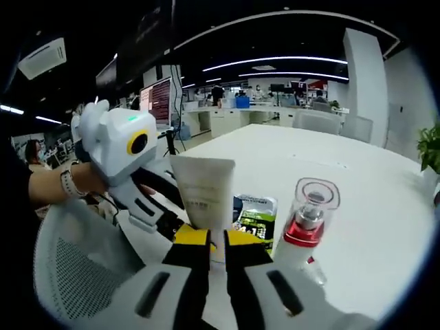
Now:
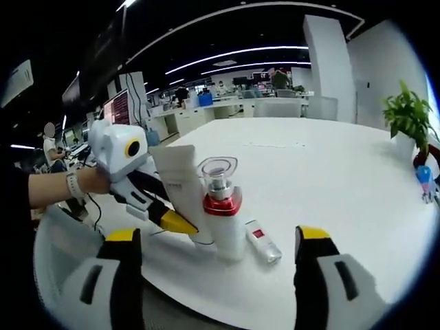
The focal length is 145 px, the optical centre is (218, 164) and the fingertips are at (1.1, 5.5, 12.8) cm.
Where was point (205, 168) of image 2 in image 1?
[305, 189]
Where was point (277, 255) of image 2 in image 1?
[323, 282]
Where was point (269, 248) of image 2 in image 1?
[318, 275]
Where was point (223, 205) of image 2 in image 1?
[307, 236]
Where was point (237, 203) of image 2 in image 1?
[320, 234]
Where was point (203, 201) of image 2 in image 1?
[285, 227]
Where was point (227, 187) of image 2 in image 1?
[319, 218]
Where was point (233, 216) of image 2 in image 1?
[312, 248]
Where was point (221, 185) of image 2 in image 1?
[314, 214]
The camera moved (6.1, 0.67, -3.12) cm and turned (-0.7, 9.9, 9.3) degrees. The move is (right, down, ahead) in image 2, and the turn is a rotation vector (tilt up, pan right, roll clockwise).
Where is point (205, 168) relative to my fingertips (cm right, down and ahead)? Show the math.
Match in image 1: (305, 189)
Lens distortion: too large to triangulate
Depth by eye ≈ 13.7 cm
Right of the camera = (x - centre x) * depth / focal length = (205 - 218) * 13.7 / 145 = -1.2 cm
Down from the camera = (y - centre y) * depth / focal length = (168 - 164) * 13.7 / 145 = 0.4 cm
From the fingertips = (right, down, depth) - fingertips = (-1.2, 0.4, 13.7) - (1.1, 5.5, 12.8) = (-2.3, -5.1, 0.9) cm
Would closing now pinch that exact spot? no
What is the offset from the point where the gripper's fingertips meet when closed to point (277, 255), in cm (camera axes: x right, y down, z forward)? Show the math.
Match in image 1: (323, 282)
Lens distortion: too large to triangulate
Depth by eye ≈ 16.1 cm
Right of the camera ≈ 8.2 cm
Down from the camera ≈ 12.6 cm
From the fingertips = (right, down, depth) - fingertips = (8.2, 12.6, 16.1) - (1.1, 5.5, 12.8) = (7.1, 7.1, 3.3) cm
Would closing now pinch that exact spot? no
